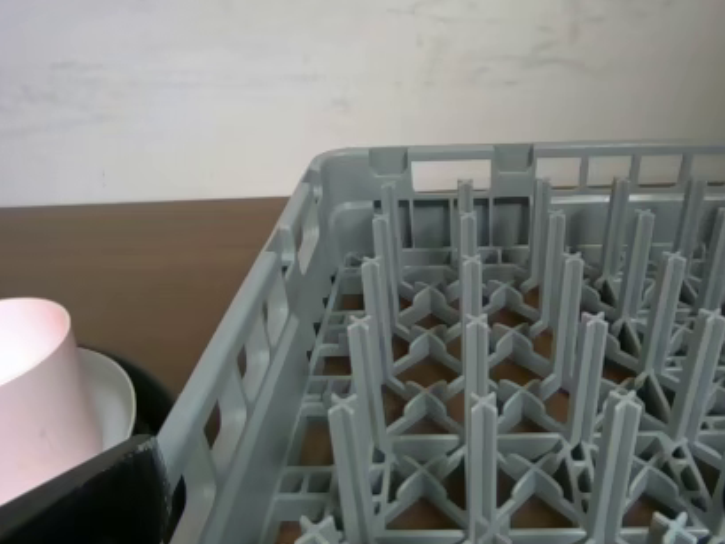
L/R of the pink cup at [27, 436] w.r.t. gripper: Left.
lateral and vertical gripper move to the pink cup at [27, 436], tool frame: 0.182 m to the left / 0.106 m down.
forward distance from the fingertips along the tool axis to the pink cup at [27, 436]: 0.123 m.
